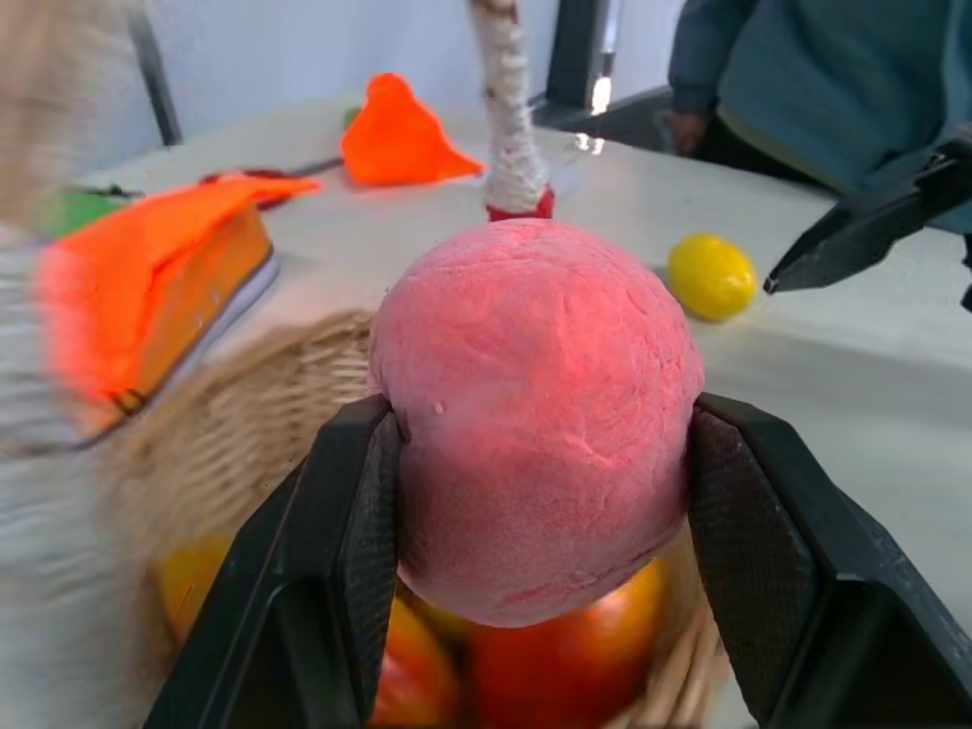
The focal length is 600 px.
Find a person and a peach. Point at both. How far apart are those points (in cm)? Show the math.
Person: pixel (820, 76), depth ≈ 65.5 cm
Peach: pixel (536, 419), depth ≈ 8.2 cm
Gap in the image plane ≈ 48.9 cm
Depth gap = 65.5 - 8.2 = 57.3 cm
Straight-line distance = sqrt(gap in the image plane^2 + depth gap^2) = sqrt(48.9^2 + 57.3^2) = 75.3 cm
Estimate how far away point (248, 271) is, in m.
0.414
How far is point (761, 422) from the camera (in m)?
0.079
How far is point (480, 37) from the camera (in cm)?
16.2
